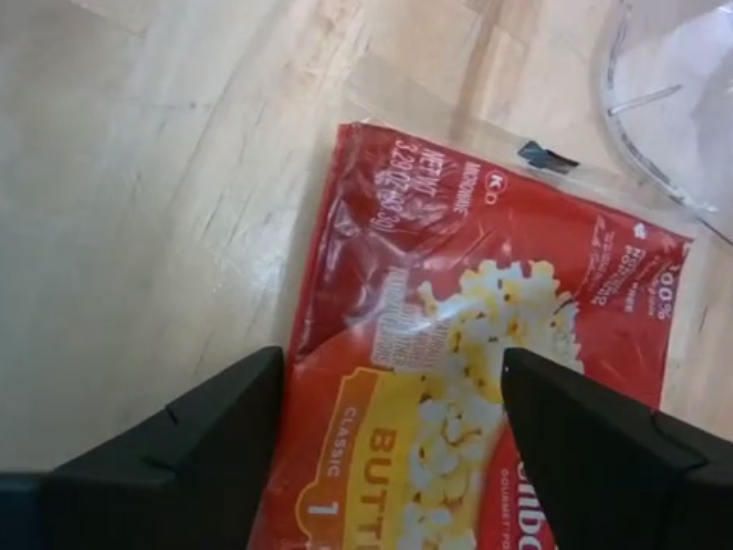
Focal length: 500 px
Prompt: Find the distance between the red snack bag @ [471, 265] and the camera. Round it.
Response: 10 centimeters.

